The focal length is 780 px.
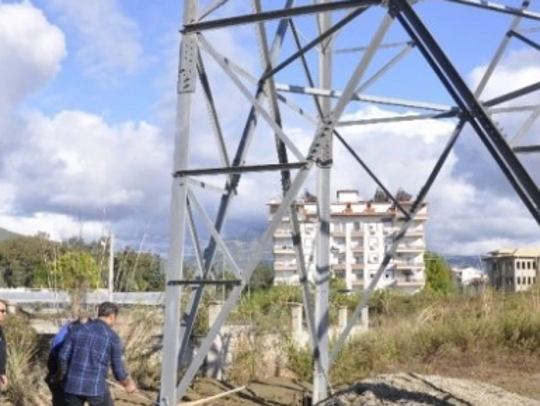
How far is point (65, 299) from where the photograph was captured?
40.6ft

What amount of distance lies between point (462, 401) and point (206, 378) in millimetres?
4688

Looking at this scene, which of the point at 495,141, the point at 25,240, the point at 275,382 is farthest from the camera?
the point at 25,240

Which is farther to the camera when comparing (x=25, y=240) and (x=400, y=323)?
(x=25, y=240)

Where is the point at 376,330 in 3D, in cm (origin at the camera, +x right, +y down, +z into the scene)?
(220, 263, 1603)

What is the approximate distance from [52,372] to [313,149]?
135 inches

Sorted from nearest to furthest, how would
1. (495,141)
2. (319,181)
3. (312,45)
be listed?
(495,141) < (312,45) < (319,181)

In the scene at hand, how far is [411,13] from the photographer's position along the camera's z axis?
689 cm

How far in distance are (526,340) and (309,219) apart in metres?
6.79

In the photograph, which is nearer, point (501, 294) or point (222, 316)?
point (222, 316)

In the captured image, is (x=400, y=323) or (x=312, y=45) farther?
(x=400, y=323)

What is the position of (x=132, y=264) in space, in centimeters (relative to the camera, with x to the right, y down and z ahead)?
(-235, 106, 1330)

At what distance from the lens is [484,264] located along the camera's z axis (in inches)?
1000

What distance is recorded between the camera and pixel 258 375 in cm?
1235

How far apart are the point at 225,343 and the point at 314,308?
7.61ft

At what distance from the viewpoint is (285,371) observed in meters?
12.8

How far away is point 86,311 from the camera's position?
12107 millimetres

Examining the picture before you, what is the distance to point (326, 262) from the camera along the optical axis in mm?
10010

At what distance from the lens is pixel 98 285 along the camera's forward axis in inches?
513

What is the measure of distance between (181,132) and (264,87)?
4.17 feet

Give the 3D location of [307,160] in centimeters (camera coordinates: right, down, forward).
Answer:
(37, -41, 766)

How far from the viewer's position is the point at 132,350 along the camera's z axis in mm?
11908

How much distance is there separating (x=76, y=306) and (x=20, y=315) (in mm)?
1634
